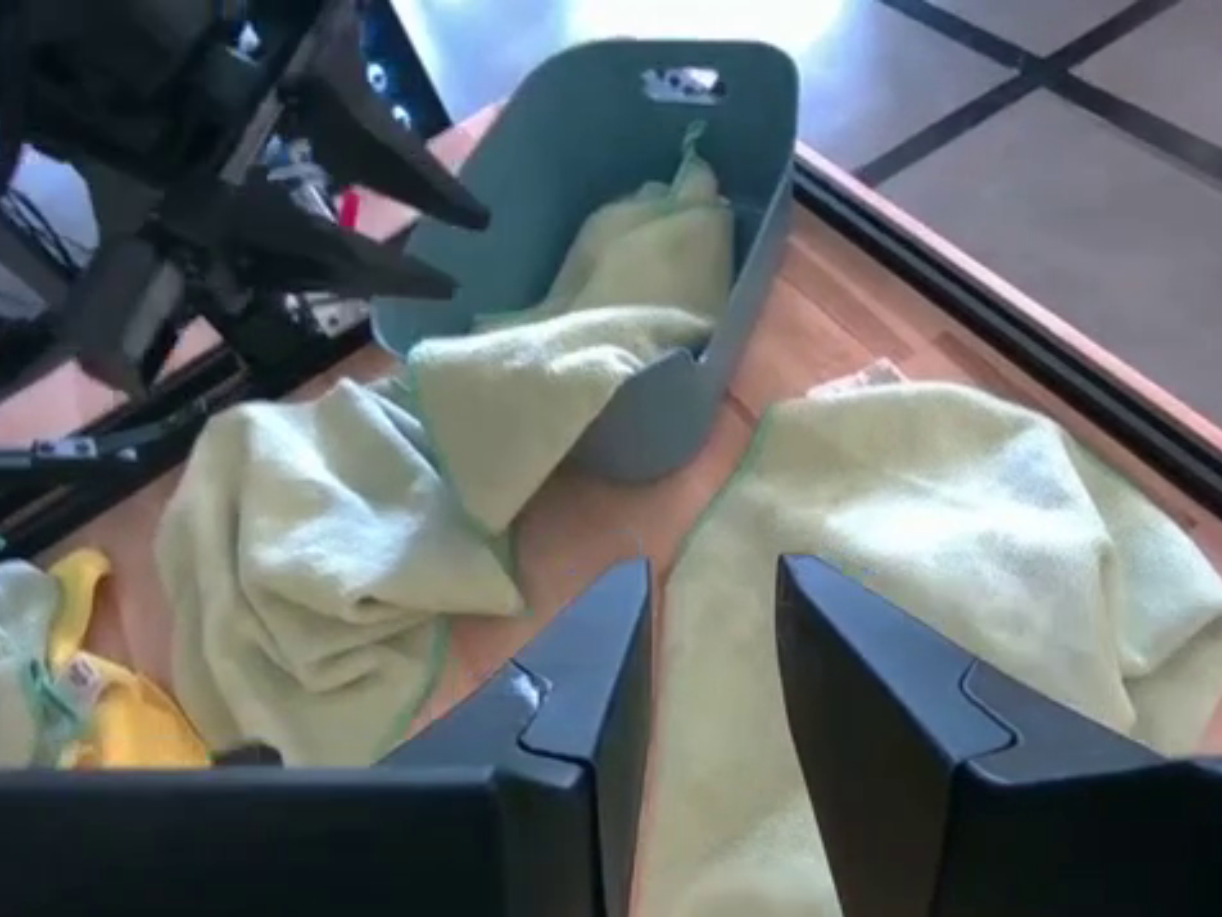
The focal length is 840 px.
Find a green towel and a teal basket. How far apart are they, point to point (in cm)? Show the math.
Green towel: pixel (352, 491), depth: about 49.7 cm
Teal basket: pixel (581, 142), depth: about 59.0 cm
Offset across the image: about 27.5 cm
Depth offset = 59.0 - 49.7 = 9.3 cm
Total distance = sqrt(offset across the image^2 + depth offset^2) = sqrt(27.5^2 + 9.3^2) = 29.0 cm
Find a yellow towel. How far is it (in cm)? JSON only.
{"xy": [139, 735], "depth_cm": 46.5}
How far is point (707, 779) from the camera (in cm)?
40.3
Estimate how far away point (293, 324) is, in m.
0.60
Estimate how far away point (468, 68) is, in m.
2.27
